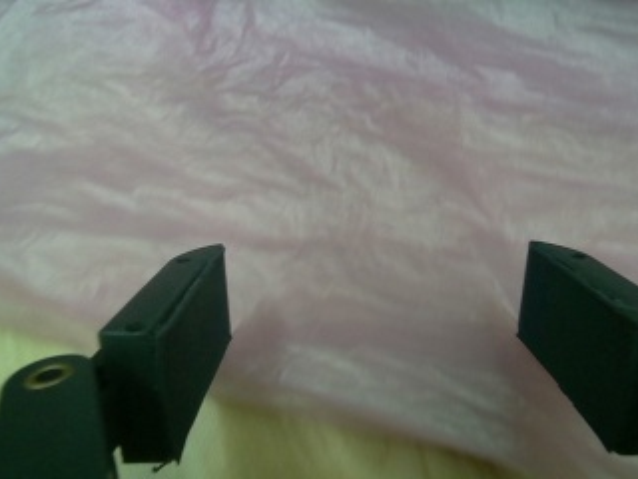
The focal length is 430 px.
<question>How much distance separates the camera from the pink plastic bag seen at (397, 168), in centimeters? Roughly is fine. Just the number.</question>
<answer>14</answer>
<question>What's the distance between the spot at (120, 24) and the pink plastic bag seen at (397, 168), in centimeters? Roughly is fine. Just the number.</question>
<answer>13</answer>
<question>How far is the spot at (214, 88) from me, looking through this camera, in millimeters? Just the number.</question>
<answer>159</answer>
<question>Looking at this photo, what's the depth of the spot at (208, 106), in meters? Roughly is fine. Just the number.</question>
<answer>0.15</answer>
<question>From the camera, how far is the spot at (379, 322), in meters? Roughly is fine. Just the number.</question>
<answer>0.11</answer>
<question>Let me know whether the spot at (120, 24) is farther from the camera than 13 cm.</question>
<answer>yep</answer>
